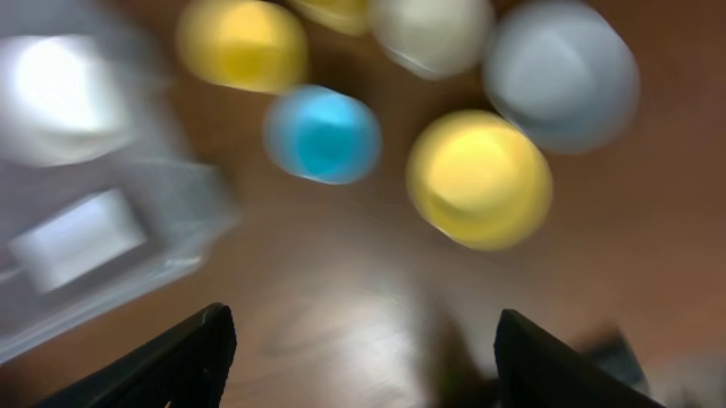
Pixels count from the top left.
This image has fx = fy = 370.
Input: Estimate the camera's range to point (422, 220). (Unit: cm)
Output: ~40 centimeters
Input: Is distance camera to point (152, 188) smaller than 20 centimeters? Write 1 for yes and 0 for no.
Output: 0
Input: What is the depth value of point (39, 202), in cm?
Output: ~41 centimeters
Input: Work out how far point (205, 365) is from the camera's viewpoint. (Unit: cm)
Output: ~8 centimeters
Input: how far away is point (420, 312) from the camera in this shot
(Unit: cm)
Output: ~41 centimeters
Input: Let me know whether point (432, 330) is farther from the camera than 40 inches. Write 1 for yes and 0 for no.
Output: 0
